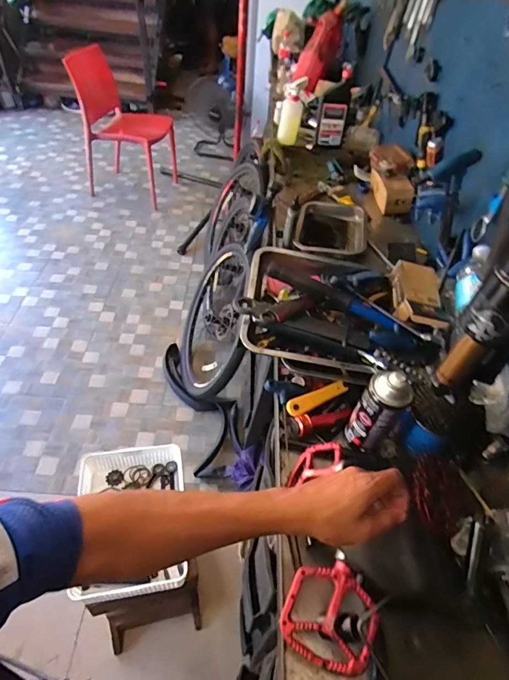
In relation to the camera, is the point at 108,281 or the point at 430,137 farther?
the point at 108,281

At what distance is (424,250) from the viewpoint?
1.17m

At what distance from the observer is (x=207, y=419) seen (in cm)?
172.4

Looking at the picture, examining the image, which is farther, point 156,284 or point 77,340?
point 156,284

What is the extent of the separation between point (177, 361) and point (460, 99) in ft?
4.64

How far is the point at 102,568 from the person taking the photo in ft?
1.26

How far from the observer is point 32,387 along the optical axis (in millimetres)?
1736

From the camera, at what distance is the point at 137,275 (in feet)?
7.64

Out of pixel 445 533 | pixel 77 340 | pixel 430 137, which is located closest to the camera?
pixel 445 533

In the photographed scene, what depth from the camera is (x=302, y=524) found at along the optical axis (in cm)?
42.6

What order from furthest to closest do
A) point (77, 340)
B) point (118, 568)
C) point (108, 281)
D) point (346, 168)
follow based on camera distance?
point (108, 281) > point (77, 340) > point (346, 168) > point (118, 568)

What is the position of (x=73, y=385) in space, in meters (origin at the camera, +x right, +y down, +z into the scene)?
(-0.785, 0.197, 1.775)

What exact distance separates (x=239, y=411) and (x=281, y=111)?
1.21 meters

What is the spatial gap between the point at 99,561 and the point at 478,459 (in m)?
0.63

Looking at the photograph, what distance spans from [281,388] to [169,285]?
165.8cm

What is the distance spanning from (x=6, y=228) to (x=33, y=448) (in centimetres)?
154.9

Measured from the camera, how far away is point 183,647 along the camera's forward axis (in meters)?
1.18

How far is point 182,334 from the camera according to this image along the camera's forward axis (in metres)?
1.98

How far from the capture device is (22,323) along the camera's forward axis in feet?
6.48

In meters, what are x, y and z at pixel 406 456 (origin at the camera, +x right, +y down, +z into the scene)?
(0.263, 0.201, 0.710)

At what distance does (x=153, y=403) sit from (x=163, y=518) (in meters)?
1.37

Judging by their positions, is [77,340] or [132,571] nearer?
[132,571]

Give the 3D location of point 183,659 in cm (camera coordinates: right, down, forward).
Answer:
(-20.1, 90.2, 116.0)
